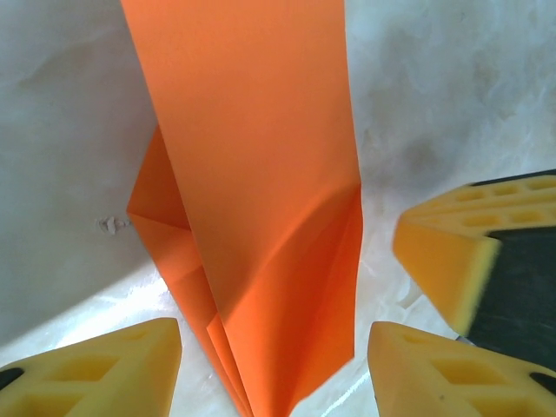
The distance from the camera to the spot at (468,46) is 19.0 cm.
The depth of the sheet at (260,173) is 12.5 cm.
The z-distance from the camera to the spot at (43,371) is 6.3 cm.
